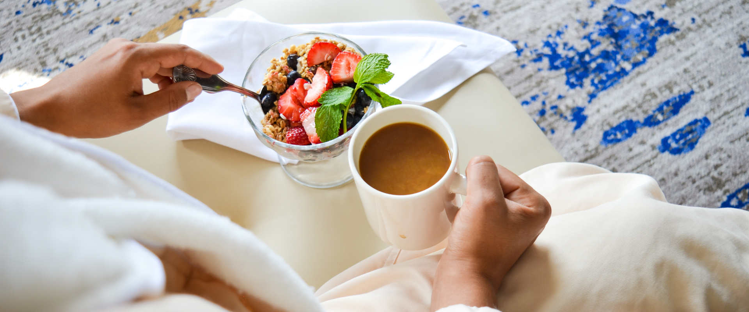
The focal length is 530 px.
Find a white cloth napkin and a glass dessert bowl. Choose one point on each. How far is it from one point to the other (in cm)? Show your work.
White cloth napkin: at (403, 45), depth ≈ 49.3 cm
Glass dessert bowl: at (278, 125), depth ≈ 44.4 cm
Gap across the image ≈ 13.3 cm
Depth gap = 49.3 - 44.4 = 4.9 cm
Distance = √(gap across the image² + depth gap²) = √(13.3² + 4.9²) = 14.2 cm
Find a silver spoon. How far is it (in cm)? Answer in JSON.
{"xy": [209, 82], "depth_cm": 45.1}
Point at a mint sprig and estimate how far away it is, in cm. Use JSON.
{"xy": [347, 95], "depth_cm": 41.6}
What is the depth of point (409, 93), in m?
0.487
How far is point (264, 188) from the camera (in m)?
0.469
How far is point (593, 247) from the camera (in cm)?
37.2
